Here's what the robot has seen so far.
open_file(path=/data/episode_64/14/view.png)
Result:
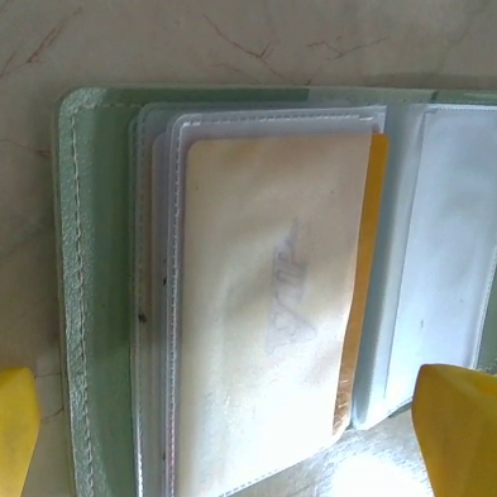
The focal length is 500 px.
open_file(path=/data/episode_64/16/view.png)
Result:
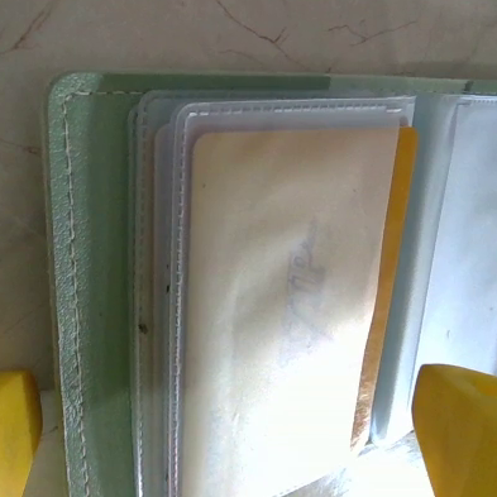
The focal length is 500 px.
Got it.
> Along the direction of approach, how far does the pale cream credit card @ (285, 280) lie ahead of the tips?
0.014 m.
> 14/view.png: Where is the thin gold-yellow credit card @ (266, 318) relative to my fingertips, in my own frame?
0.010 m to the right, 0.000 m up and 0.022 m forward.
